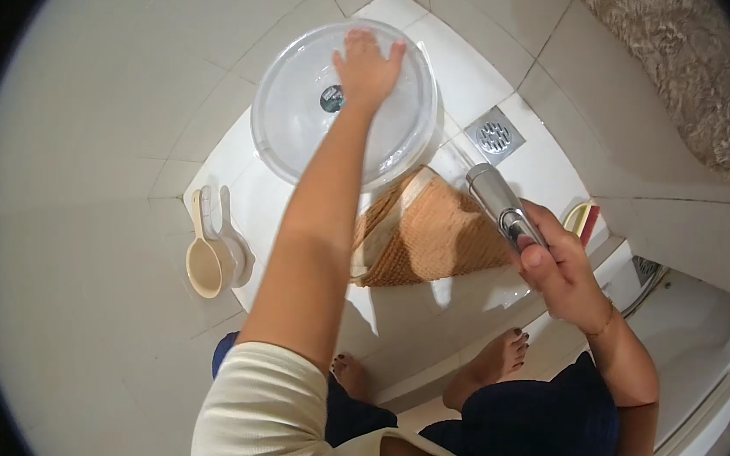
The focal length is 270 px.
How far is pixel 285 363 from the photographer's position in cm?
15.1

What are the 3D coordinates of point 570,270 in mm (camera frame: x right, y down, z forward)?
(151, 30, 152)

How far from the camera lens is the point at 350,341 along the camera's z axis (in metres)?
0.631

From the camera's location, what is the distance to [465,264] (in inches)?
20.15

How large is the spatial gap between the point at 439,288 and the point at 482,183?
41.8cm

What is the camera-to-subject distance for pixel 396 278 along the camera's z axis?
0.533 m

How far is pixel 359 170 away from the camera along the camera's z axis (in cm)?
29.5

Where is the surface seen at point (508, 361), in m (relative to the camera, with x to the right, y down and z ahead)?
(0.289, 0.271, 0.433)

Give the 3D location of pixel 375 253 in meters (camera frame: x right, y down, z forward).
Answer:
(0.021, 0.052, 0.537)

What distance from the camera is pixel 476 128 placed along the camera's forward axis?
0.515 m

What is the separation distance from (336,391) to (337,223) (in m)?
0.342

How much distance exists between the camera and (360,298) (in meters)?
0.608

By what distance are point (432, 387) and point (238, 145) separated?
79.3 cm

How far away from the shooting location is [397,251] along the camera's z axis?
510mm

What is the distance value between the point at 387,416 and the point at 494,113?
659 mm

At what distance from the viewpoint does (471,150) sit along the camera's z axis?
52.0cm
